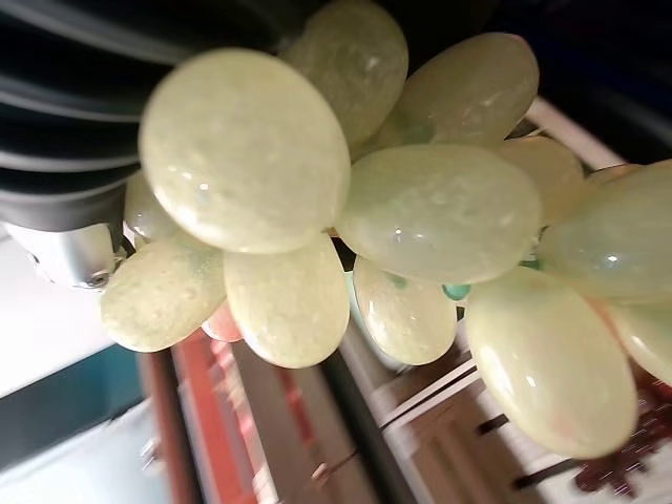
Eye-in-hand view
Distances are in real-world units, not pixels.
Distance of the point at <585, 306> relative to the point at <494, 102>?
Roughly 48mm
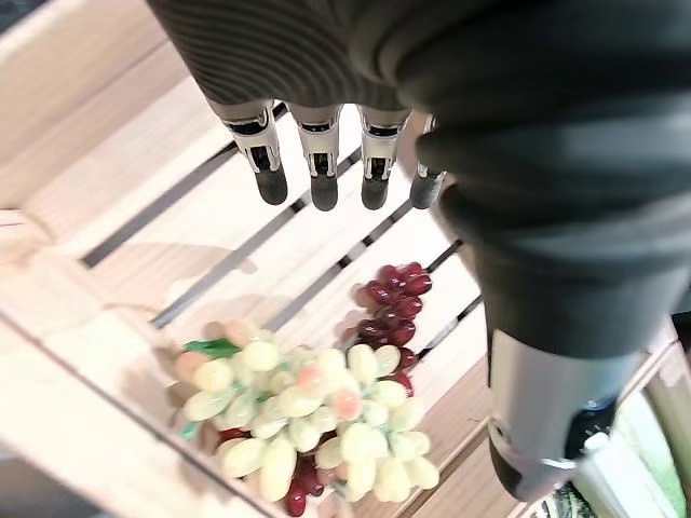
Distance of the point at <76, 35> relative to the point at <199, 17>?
Roughly 167mm
